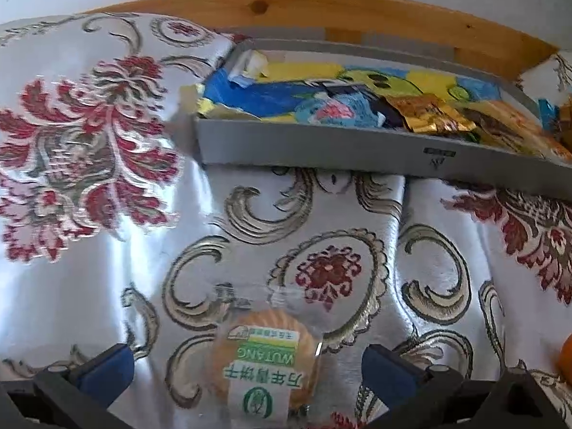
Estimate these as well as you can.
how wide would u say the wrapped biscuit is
4.7 cm
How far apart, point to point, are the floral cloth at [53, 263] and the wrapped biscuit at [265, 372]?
12.9 cm
